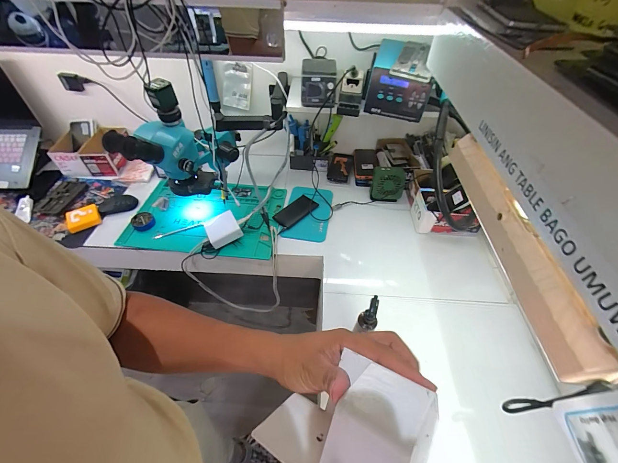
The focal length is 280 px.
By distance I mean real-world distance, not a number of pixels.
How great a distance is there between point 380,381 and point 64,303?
0.827 ft

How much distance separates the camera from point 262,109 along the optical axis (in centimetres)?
88.1

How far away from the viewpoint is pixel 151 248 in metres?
0.770

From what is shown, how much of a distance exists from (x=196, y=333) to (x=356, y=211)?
2.144ft

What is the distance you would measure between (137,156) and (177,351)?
16.58 inches

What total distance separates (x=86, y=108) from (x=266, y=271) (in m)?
0.789

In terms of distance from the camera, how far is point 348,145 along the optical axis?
100.3cm

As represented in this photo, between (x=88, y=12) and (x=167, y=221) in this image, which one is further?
(x=167, y=221)

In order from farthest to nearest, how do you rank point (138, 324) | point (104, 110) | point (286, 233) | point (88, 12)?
point (104, 110), point (286, 233), point (88, 12), point (138, 324)

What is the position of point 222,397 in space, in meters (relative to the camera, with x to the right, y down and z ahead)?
(-0.380, 0.736, 1.219)

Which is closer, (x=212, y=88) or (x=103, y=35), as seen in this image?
(x=103, y=35)

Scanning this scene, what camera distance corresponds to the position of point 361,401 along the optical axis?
0.204m

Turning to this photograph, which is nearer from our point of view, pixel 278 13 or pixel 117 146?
pixel 278 13

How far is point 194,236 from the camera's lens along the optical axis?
0.793 metres

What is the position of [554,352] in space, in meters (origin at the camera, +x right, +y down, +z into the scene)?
(0.193, 0.095, 0.216)

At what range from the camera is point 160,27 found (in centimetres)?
53.4

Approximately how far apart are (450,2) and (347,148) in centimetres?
55.3

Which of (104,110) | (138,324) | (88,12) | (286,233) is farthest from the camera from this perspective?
(104,110)

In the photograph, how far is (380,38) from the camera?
26.63 inches

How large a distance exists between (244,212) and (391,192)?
18.61 inches

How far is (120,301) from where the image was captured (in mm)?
329

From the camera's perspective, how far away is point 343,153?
1041 millimetres

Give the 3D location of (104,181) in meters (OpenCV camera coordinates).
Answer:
(-0.674, -0.167, 0.911)
